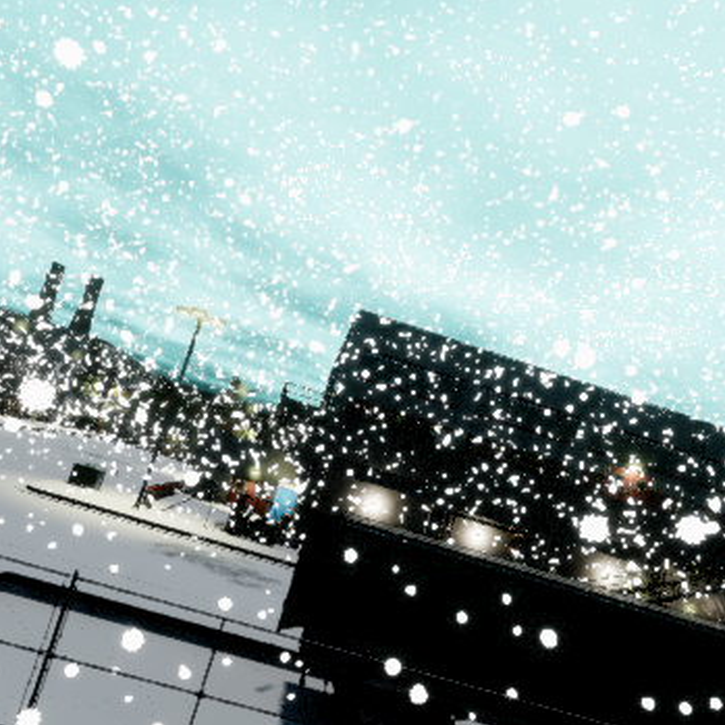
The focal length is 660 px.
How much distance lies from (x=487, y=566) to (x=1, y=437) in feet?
158

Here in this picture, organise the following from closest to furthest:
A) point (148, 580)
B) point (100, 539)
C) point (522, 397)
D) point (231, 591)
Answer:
point (148, 580)
point (231, 591)
point (100, 539)
point (522, 397)

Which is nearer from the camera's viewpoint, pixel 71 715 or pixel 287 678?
pixel 71 715

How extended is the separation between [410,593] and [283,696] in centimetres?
417

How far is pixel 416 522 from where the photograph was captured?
137ft

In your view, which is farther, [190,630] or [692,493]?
[692,493]

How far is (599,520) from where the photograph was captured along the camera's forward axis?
14.8 feet

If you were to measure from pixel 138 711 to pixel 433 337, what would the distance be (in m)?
34.6

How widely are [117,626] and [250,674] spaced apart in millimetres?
3311

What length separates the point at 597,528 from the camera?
4.50 meters

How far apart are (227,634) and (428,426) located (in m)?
25.0

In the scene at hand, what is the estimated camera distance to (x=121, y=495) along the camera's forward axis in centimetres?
3507

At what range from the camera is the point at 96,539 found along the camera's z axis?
75.7 ft

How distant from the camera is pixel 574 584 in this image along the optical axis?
13.7 meters

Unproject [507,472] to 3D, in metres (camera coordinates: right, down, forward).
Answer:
(8.74, 6.85, 39.46)

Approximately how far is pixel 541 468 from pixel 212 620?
26.8 metres

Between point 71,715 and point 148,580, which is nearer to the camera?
point 71,715

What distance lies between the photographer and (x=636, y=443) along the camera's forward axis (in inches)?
1741

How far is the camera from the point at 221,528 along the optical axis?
113ft

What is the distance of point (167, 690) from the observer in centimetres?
1213

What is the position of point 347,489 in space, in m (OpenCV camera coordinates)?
(-0.89, 8.25, 41.50)

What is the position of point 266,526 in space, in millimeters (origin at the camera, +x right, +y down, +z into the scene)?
(-4765, 8433, 32889)

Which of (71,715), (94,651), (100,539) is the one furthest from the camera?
(100,539)
